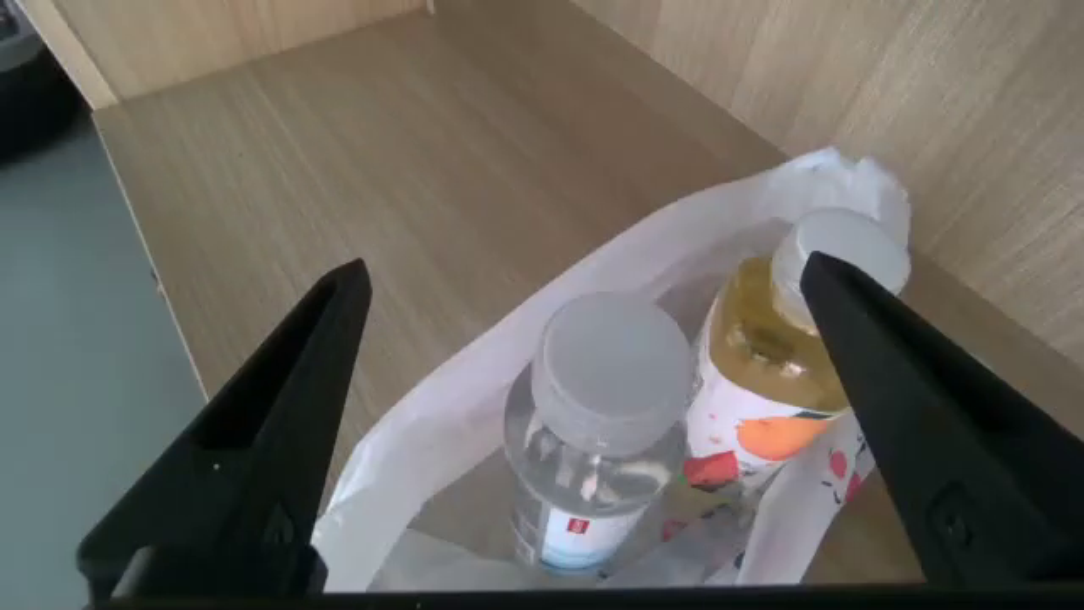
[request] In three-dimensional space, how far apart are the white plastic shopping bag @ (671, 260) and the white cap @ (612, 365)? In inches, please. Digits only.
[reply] 7
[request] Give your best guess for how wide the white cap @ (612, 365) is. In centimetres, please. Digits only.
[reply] 4
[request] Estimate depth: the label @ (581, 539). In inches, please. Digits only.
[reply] 7
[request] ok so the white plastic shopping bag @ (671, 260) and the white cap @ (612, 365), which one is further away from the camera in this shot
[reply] white plastic shopping bag
